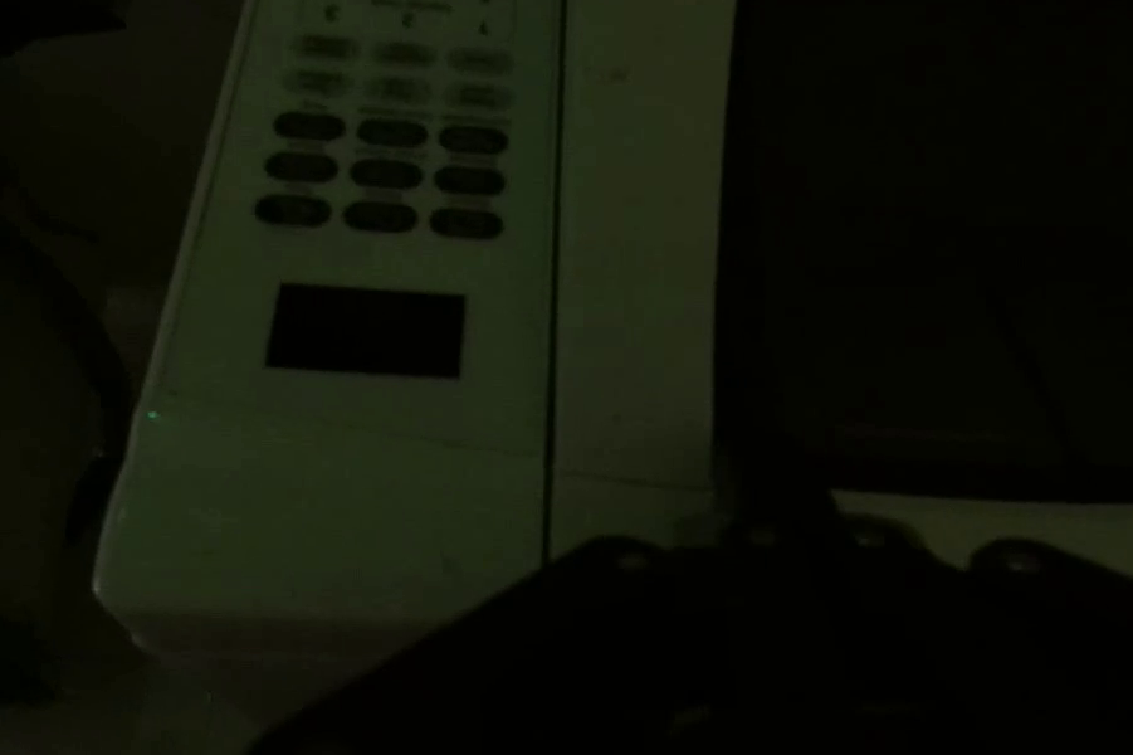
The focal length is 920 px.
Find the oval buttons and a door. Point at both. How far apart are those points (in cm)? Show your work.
Oval buttons: pixel (385, 174), depth ≈ 20.2 cm
Door: pixel (985, 234), depth ≈ 22.1 cm
Gap across the image ≈ 14.0 cm
Depth gap = 22.1 - 20.2 = 1.9 cm
Total distance = sqrt(gap across the image^2 + depth gap^2) = sqrt(14.0^2 + 1.9^2) = 14.1 cm
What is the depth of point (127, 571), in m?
0.157
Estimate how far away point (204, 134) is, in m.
0.432
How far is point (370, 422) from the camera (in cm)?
17.4
